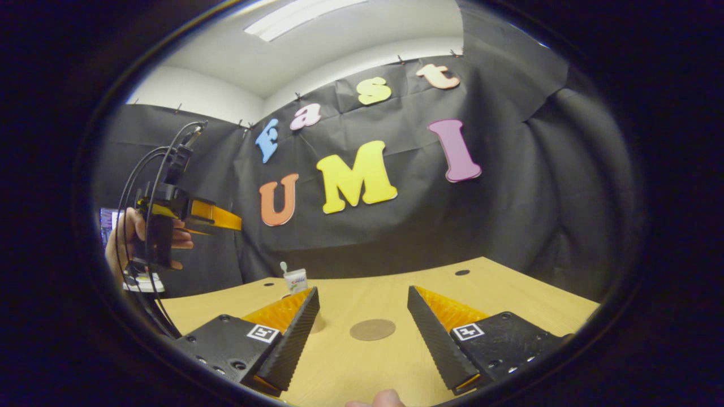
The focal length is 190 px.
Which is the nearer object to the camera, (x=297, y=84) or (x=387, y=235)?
(x=387, y=235)

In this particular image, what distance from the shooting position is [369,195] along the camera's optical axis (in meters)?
0.771

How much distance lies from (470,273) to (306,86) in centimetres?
247.3

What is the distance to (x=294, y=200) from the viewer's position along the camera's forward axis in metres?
0.939

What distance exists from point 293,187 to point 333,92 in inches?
31.48

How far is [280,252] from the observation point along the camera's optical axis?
89.7 centimetres

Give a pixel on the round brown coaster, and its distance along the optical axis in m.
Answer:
(372, 329), 0.291 m

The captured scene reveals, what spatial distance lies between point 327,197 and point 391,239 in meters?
0.380

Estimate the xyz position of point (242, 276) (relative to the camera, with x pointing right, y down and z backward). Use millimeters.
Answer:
(-922, 591, -1064)

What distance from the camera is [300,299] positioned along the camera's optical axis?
12.1cm

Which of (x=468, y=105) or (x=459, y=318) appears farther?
(x=468, y=105)

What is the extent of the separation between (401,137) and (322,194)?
1.594 ft

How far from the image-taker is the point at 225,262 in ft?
3.154

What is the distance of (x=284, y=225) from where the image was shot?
3.051 ft

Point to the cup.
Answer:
(295, 280)

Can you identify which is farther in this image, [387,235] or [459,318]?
[387,235]

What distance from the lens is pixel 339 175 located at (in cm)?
85.6

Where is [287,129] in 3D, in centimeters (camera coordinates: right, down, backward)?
(-56.2, -66.2, -112.8)

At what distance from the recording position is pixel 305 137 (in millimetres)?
1018
